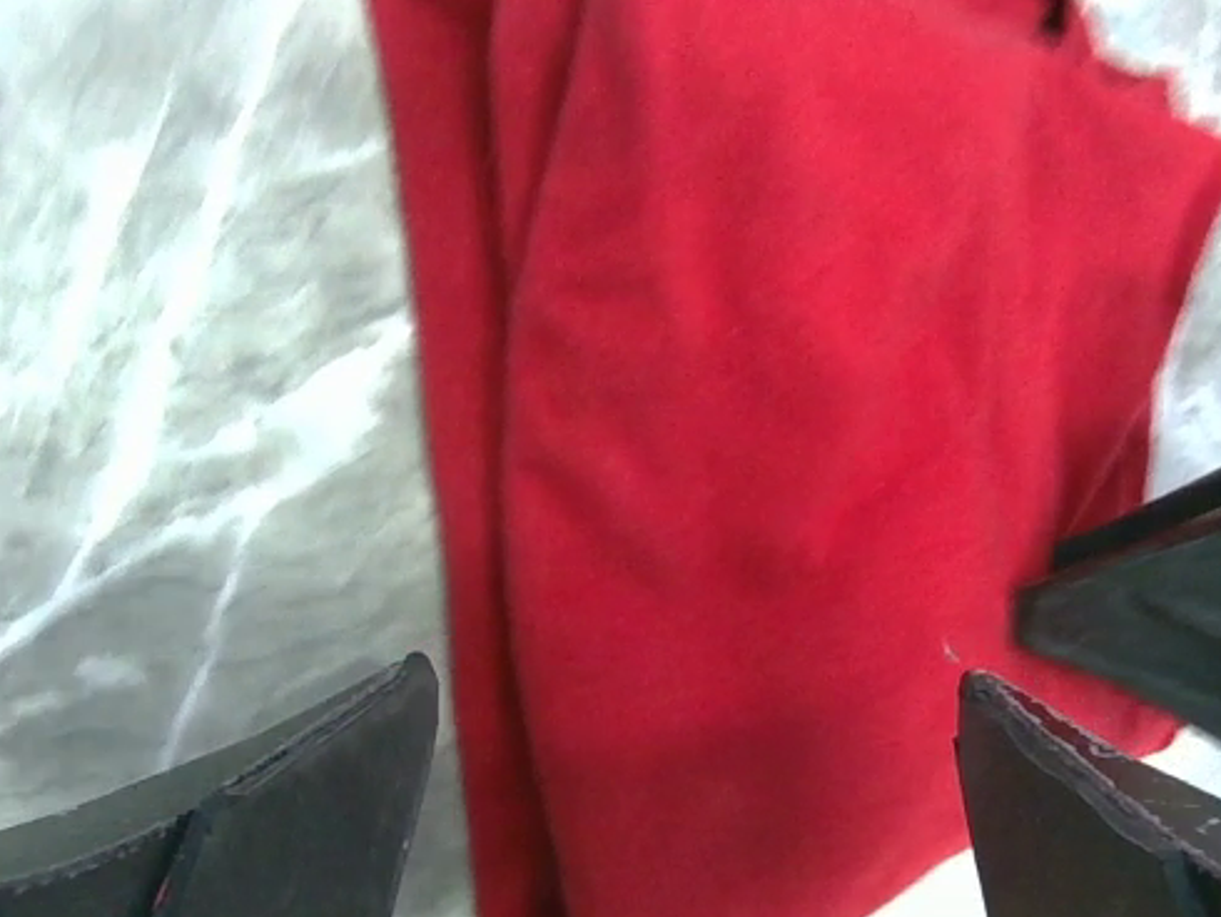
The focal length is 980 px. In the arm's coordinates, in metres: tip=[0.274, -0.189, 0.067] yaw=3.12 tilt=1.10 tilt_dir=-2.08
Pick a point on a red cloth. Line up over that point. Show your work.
Red cloth: at (803, 265)
Spot straight below the gripper: (582, 674)
Gap right in the image: about 0.032 m
Gap up in the image: about 0.075 m
Image right, in the arm's axes = (cos(yaw), sin(yaw)) = (cos(3.12), sin(3.12)) = (-1.000, 0.022)
Image up, in the arm's axes = (-sin(yaw), cos(yaw)) = (-0.022, -1.000)
Move = gap right * image right + gap up * image up = 0.032 * (-1.000, 0.022) + 0.075 * (-0.022, -1.000) = (-0.034, -0.074) m
New position = tip + move = (0.274, -0.189) + (-0.034, -0.074) = (0.240, -0.263) m
Length of the move = sqrt((-0.034)^2 + (-0.074)^2) = 0.081 m
Lined up to begin with (within 0.02 m)? 0.081 >= 0.02, so no
